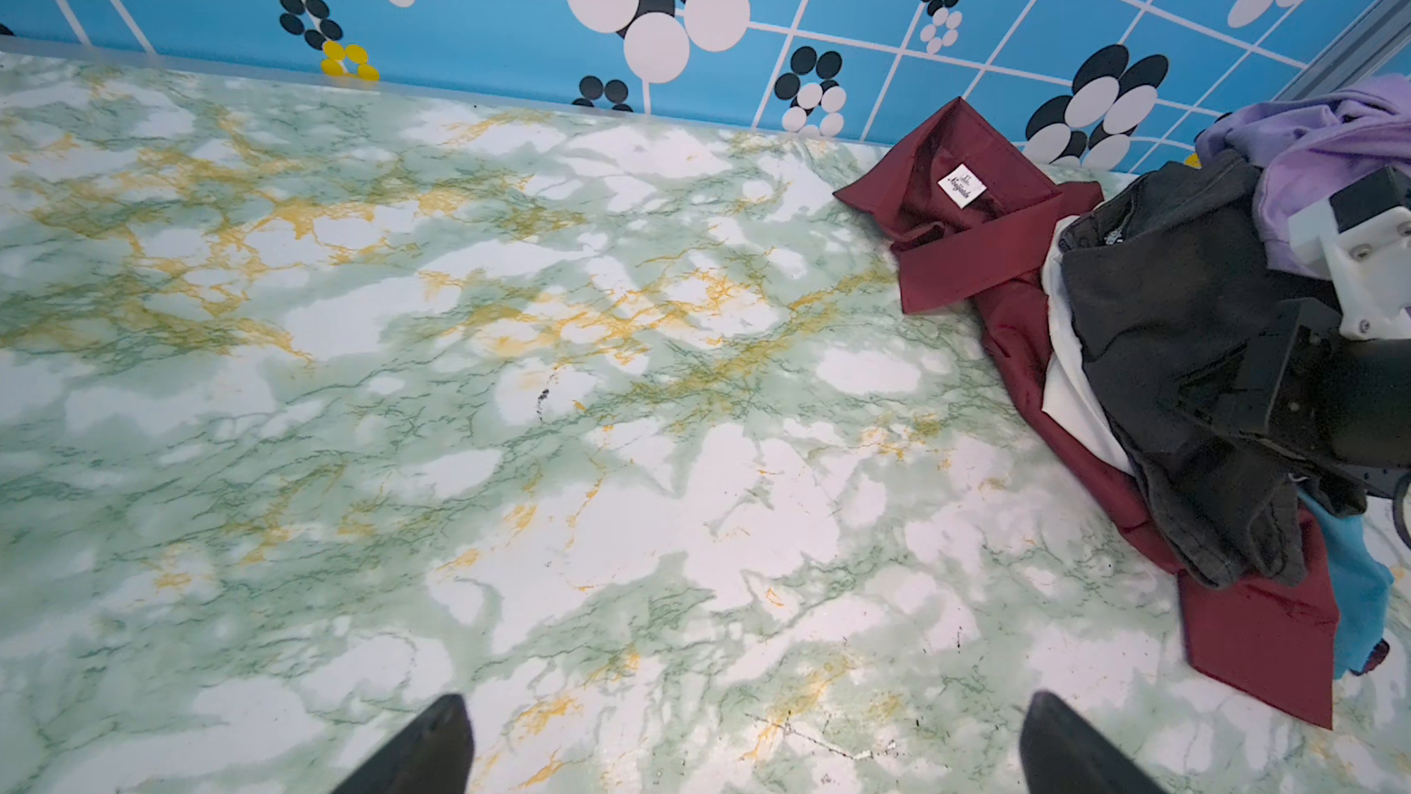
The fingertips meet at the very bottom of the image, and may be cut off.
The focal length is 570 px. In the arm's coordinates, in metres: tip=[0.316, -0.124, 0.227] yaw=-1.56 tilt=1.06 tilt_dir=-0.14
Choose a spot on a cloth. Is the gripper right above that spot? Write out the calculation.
Cloth: at (1171, 345)
Spot straight below the gripper: (611, 772)
Offset right in the picture ≈ 0.335 m
Offset up in the picture ≈ 0.226 m
Picture right, in the arm's axes = (cos(yaw), sin(yaw)) = (cos(-1.56), sin(-1.56)) = (0.011, -1.000)
Picture up, in the arm's axes = (-sin(yaw), cos(yaw)) = (1.000, 0.011)
Move = offset right · picture right + offset up · picture up = 0.335 · (0.011, -1.000) + 0.226 · (1.000, 0.011) = (0.230, -0.333) m
New position = tip + move = (0.316, -0.124) + (0.230, -0.333) = (0.546, -0.457) m
Length of the move = √(0.230² + (-0.333)²) = 0.405 m
Lined up (within 0.02 m)? 0.405 ≥ 0.02, so no
